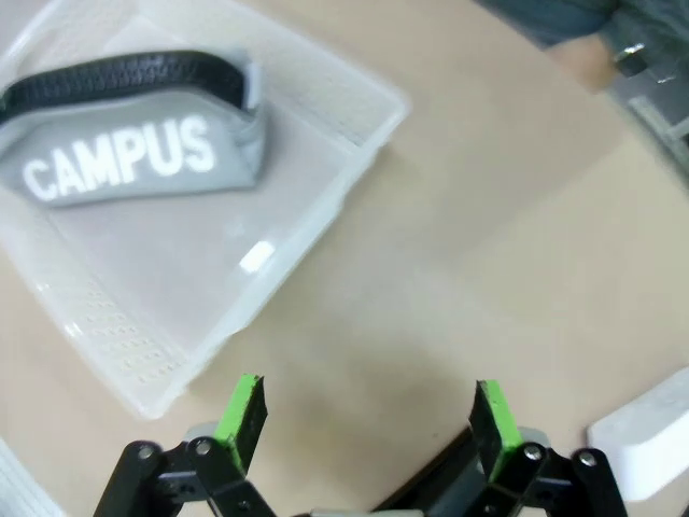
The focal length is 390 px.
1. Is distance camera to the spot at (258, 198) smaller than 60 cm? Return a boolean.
True
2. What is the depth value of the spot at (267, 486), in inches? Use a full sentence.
The distance between the lens and the spot at (267, 486) is 9.1 in.
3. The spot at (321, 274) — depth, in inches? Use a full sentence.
In this image, the depth of the spot at (321, 274) is roughly 9.6 in.
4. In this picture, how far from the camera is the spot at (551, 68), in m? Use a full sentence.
The range from the camera to the spot at (551, 68) is 0.246 m.
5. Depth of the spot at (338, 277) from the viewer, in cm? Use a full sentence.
Measured from the camera, the spot at (338, 277) is 24.2 cm away.
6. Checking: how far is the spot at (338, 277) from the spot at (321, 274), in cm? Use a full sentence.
distance from the spot at (338, 277) to the spot at (321, 274) is roughly 1.1 cm
